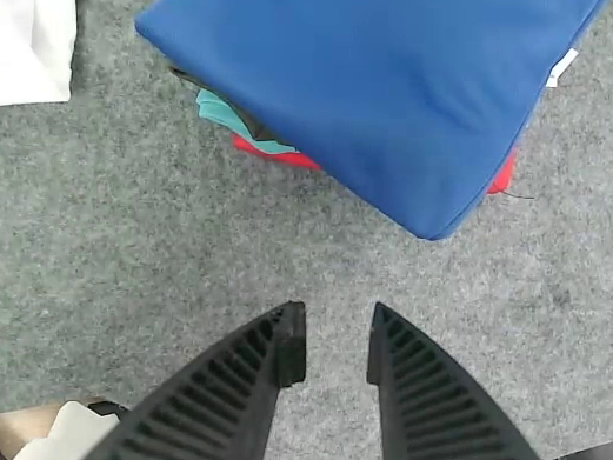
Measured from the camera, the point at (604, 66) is 12.5 inches away.
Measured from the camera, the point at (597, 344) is 12.9 inches away.
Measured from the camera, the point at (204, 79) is 7.8 inches away.
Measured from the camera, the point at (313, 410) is 11.0 inches away.
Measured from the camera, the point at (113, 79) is 9.7 inches away.
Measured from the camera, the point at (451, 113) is 8.2 inches away.
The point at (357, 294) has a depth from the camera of 11.2 inches.
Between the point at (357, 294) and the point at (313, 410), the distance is 2.5 inches.
